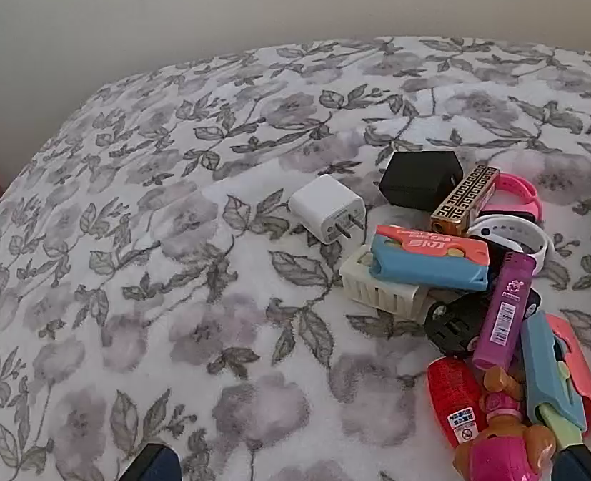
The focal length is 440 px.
Input: I want the one farther from the camera, the spot at pixel (271, 346) or the purple tube at (504, 311).
Output: It's the spot at pixel (271, 346).
Input: Is the black charger at (420, 178) less than 70 cm out from the lens? Answer yes or no.
Output: Yes.
Input: In terms of distance to the camera, which is greater: the pink doll toy at (502, 461) or the white charger at (327, 207)?
Output: That's the white charger.
Input: Say the depth of the blue-and-coral case at (429, 264). (in cm) No need to be exact.
Output: Looks like 23 cm.
Input: is the spot at pixel (589, 323) closer than 50 cm to the camera
Answer yes or no.
Output: Yes.
